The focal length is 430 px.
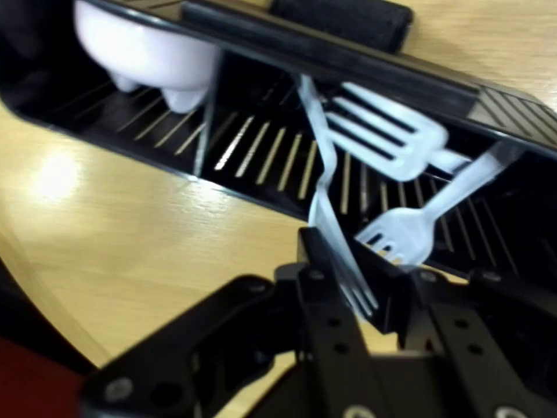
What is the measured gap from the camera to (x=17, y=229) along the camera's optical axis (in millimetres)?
351

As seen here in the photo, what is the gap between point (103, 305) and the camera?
37.4 cm

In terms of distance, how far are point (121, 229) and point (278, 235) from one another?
0.416 feet

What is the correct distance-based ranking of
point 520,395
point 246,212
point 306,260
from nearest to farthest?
point 520,395 → point 306,260 → point 246,212

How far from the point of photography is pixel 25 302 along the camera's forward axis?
1.224m

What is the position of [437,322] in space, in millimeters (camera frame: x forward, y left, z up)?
(100, -36, -26)

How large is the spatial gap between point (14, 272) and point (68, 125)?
0.257 m

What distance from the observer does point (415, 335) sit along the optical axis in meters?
0.096

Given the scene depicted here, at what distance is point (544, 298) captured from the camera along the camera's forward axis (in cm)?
12.0

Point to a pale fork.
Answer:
(325, 186)

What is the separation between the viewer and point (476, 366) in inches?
3.32

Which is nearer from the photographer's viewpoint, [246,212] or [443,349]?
[443,349]

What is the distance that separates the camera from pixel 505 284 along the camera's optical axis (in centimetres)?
12.3

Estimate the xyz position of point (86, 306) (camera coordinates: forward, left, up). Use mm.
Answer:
(380, 177, -90)

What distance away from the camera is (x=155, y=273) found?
0.348 m

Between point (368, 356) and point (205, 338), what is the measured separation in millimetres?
36

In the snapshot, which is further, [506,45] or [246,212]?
[246,212]

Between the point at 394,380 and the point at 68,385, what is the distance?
1192mm
